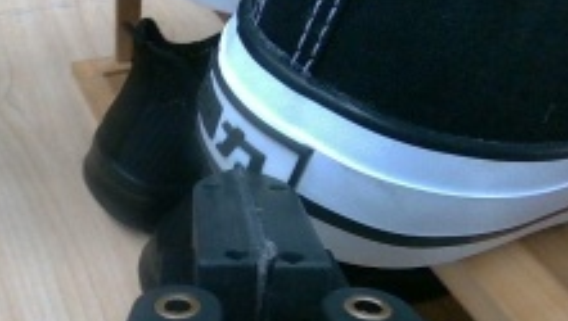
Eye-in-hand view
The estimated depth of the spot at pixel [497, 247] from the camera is 16.3 centimetres.
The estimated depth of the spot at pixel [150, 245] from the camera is 30.2 centimetres.
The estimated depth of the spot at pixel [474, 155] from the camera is 14.5 centimetres.
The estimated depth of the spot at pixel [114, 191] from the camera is 32.8 centimetres.
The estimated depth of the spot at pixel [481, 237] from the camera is 15.5 centimetres.
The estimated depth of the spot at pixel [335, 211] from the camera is 15.1 centimetres.
